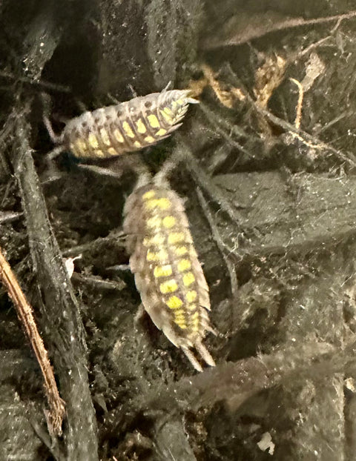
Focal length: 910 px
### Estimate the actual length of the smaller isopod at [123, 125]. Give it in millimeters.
13 mm

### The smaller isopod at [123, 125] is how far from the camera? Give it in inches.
2.9 in

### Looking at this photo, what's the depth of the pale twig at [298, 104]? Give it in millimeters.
78 mm

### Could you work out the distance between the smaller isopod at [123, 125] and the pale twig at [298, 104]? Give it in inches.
0.6 in

